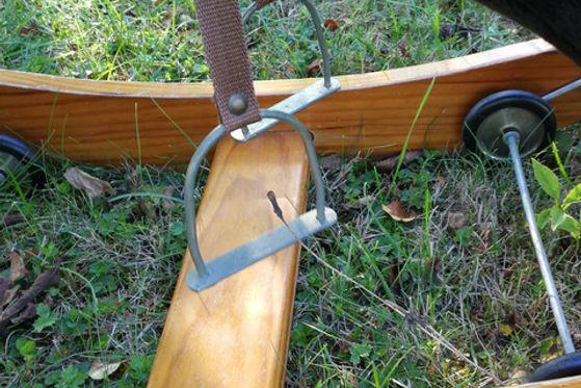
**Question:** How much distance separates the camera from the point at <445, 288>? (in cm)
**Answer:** 100.6

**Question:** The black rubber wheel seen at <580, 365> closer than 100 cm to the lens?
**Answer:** Yes.

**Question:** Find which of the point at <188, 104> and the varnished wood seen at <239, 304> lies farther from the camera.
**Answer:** point at <188, 104>

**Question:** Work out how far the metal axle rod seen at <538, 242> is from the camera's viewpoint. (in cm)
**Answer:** 96.5

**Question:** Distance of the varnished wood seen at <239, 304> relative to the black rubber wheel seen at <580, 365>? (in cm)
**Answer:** 25.5

